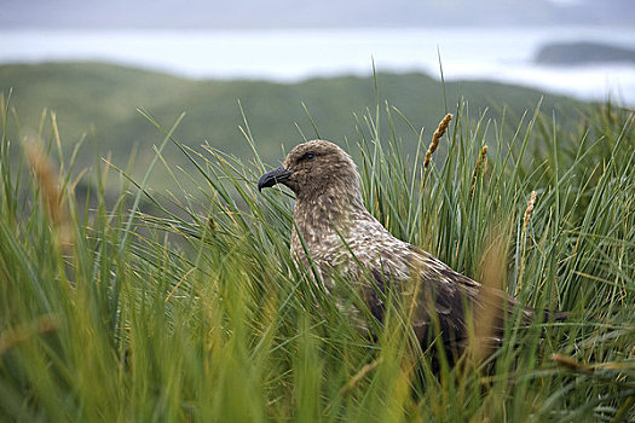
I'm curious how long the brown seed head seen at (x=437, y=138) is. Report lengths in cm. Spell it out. Eight centimetres
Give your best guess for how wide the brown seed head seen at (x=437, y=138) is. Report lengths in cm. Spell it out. One centimetre
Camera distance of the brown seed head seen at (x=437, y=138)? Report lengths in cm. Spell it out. One hundred forty-four centimetres
